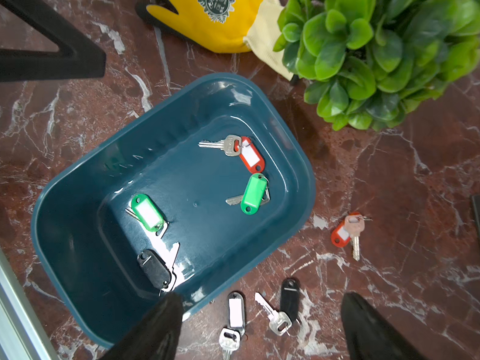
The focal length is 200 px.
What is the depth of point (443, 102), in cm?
27.0
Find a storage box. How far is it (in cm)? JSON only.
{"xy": [80, 221], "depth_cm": 22.4}
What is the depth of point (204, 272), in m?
0.239
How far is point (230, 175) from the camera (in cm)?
25.2
